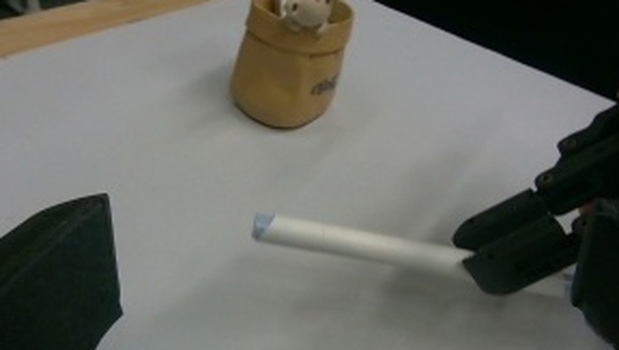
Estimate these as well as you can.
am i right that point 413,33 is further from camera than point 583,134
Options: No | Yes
Yes
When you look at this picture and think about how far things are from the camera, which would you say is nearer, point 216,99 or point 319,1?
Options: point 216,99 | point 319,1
point 319,1
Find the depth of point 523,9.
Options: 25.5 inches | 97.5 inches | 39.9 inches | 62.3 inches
39.9 inches
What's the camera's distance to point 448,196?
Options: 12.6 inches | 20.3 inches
12.6 inches
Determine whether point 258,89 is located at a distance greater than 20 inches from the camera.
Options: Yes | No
No
